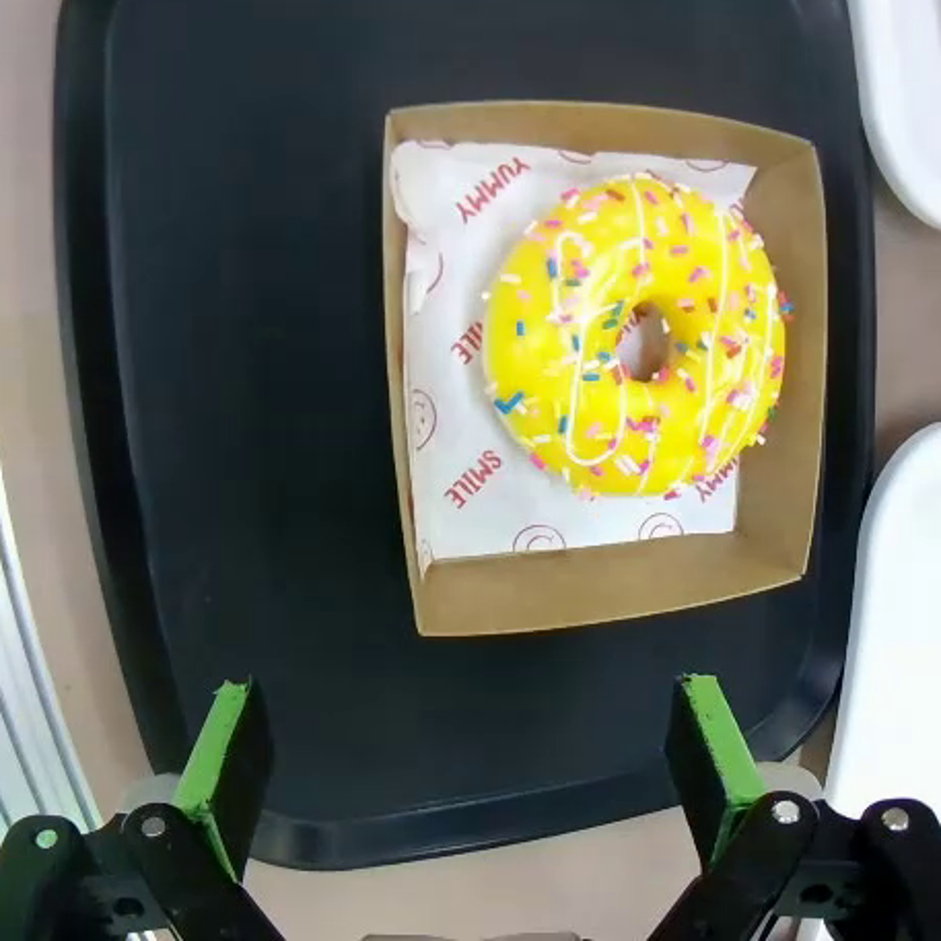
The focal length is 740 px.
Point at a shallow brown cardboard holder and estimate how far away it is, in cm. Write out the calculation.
Position in the image: (509, 591)
Endpoints: (600, 105), (616, 618)
Apparent size = √((616 - 600)² + (618 - 105)²) = 513 px
Actual size ≈ 15.3 cm
Depth = focal length · actual size / apparent size = 740 · 15.3 / 513 = 22.1 cm
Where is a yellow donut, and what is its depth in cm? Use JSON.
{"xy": [633, 241], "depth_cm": 19.1}
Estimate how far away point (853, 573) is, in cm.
26.6
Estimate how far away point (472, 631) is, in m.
0.216
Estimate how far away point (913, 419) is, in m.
0.280
